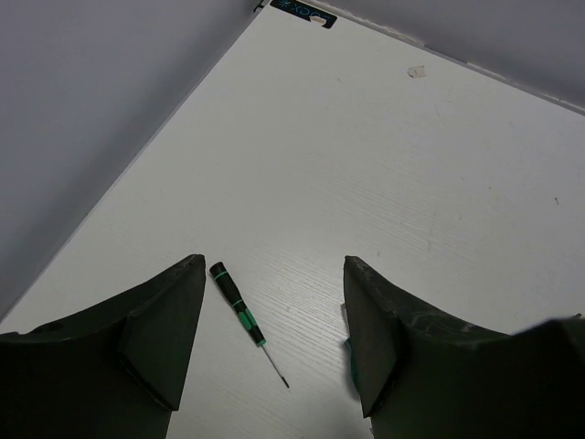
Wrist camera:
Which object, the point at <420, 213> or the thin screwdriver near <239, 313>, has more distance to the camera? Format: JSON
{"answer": "point at <420, 213>"}
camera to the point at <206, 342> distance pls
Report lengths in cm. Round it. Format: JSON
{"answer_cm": 37}
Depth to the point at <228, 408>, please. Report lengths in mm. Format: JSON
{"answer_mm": 349}
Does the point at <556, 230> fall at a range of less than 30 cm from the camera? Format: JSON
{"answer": false}
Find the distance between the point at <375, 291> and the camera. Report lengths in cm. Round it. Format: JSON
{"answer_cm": 10}
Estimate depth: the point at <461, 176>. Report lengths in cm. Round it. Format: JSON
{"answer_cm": 47}
